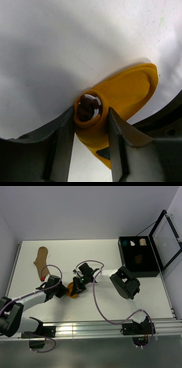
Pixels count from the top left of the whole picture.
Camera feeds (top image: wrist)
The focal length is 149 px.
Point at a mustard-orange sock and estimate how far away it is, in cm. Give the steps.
Pixel: (128, 91)
Endpoints: (86, 146), (131, 66)
Span in pixels = sqrt((131 - 86)**2 + (146 - 66)**2) = 92 px
True span ~ 10.0 cm
Distance = focal length * true span / span in pixels = 149 * 10.0 / 92 = 16.2 cm
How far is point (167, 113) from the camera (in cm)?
16.4
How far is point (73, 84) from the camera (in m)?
0.14
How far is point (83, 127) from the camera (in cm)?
13.4
